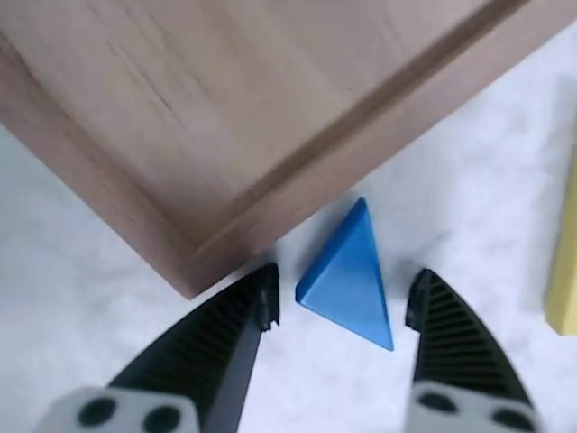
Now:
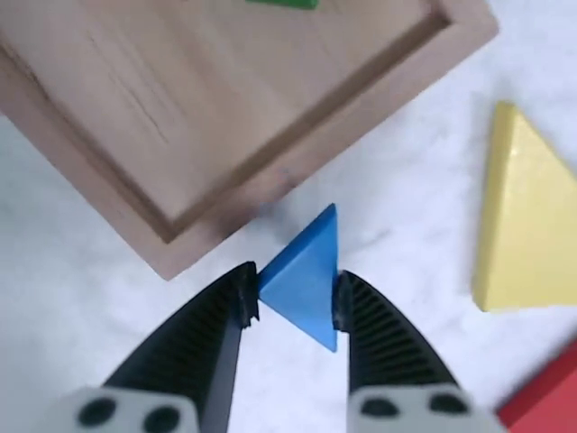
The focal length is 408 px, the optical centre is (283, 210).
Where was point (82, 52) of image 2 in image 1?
[84, 19]
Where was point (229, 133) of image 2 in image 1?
[263, 121]
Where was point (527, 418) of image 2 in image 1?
out of view
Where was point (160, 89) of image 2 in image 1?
[179, 67]
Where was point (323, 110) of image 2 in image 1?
[379, 92]
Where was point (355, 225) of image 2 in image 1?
[410, 232]
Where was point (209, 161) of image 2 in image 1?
[238, 156]
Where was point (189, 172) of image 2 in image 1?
[214, 169]
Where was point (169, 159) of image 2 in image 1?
[189, 153]
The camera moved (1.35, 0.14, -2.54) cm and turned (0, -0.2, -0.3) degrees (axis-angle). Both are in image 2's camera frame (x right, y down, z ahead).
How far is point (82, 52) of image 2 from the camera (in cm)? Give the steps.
Same point in image 1: (84, 19)
Lens distortion: small
With the camera's turn undone = (84, 19) rotated by (0, 0.2, 0.3) degrees = (87, 18)
Parallax in y = 18 - 52 = -34 px
Pixels from centre = 18 - 210 = -192 px
Depth = (focal length × move down - pixels from centre × move ahead) / parallax = (408 × 0.14 - (-192) × (-2.54)) / (-34) = (57.12 - 487.68) / (-34) = -430.56 / (-34) = 12.7 cm
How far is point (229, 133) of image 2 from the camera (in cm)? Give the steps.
Same point in image 1: (263, 121)
Lens distortion: small
With the camera's turn undone = (263, 121) rotated by (0, 0.2, 0.3) degrees = (265, 121)
Parallax in x = 265 - 229 = 36 px
Pixels from centre = 265 - 283 = -18 px
Depth = (focal length × move right - pixels from centre × move ahead) / parallax = (408 × 1.35 - (-18) × (-2.54)) / 36 = (550.8 - 45.72) / 36 = 505.08 / 36 = 14.0 cm
